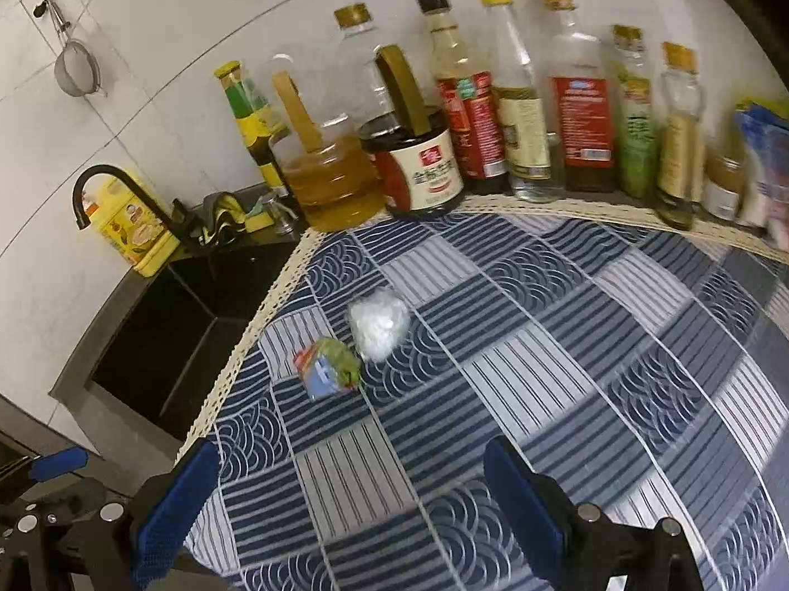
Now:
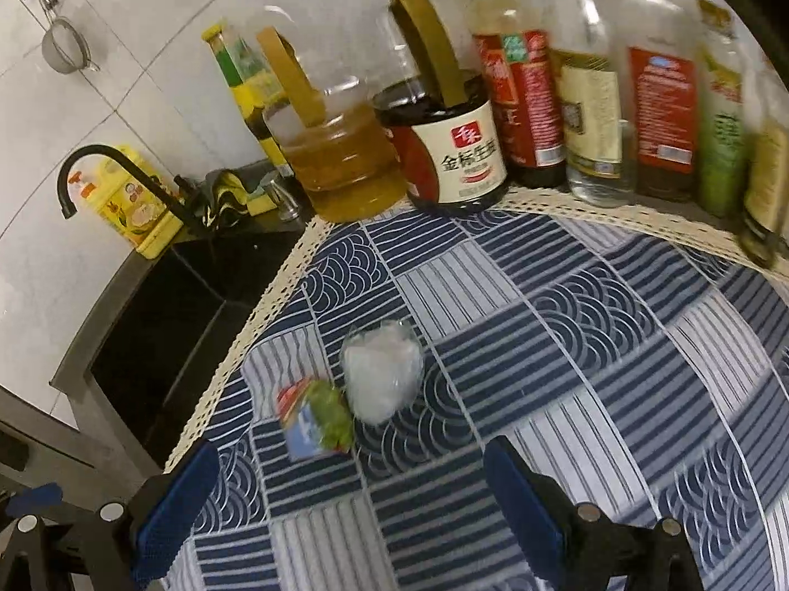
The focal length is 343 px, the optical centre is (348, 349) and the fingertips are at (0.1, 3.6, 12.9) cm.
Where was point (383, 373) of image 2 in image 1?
[382, 321]
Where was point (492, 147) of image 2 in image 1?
[451, 164]
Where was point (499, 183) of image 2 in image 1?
[457, 192]
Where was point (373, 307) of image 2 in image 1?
[365, 289]
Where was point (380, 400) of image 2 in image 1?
[380, 343]
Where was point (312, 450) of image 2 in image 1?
[329, 388]
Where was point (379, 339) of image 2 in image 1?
[377, 297]
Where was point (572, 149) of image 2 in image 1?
[512, 161]
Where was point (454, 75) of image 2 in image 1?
[421, 111]
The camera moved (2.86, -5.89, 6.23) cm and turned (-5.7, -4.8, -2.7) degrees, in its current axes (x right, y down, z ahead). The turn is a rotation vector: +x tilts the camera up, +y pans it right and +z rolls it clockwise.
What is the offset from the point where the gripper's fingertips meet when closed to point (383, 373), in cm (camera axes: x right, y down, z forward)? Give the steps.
Match in image 1: (382, 321)
Lens distortion: small
With the camera's turn undone = (382, 321) rotated by (5.7, 4.8, 2.7) degrees = (414, 288)
Parallax in y = 288 - 373 = -85 px
Pixels from centre = 288 - 349 = -61 px
Depth = (focal length · move down - pixels from centre · move ahead) / parallax = (343 · (-5.89) - (-61) · 6.23) / (-85) = (-2020.27 - (-380.03)) / (-85) = -1640.24 / (-85) = 19.3 cm
Right of the camera = (x - centre x) · depth / focal length = (383 - 348) · 19.3 / 343 = 2.0 cm
Down from the camera = (y - centre y) · depth / focal length = (373 - 349) · 19.3 / 343 = 1.4 cm
Offset = (right, down, depth) - fingertips = (2.0, 1.4, 19.3) - (0.1, 3.6, 12.9) = (1.9, -2.2, 6.4) cm
Between the fingers? no
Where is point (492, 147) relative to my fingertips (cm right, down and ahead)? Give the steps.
Match in image 1: (451, 164)
Lens distortion: too large to triangulate
Depth ≈ 22.3 cm
Right of the camera ≈ 11.6 cm
Down from the camera ≈ -16.3 cm
Offset = (right, down, depth) - fingertips = (11.6, -16.3, 22.3) - (0.1, 3.6, 12.9) = (11.5, -19.9, 9.4) cm
Between the fingers? no
